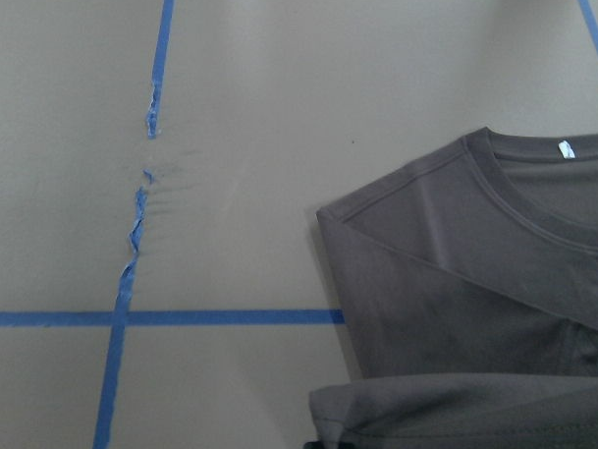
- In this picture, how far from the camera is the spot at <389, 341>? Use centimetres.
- 30.3 cm
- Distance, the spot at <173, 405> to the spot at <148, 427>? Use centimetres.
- 1.9 cm
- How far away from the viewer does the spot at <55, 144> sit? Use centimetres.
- 36.5 cm
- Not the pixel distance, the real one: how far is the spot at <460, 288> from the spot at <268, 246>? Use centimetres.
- 13.8 cm
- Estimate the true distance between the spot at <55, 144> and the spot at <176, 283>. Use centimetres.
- 15.9 cm
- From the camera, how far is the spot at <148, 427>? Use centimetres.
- 28.0 cm
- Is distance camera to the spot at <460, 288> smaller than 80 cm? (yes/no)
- Yes
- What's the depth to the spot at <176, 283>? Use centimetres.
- 31.8 cm
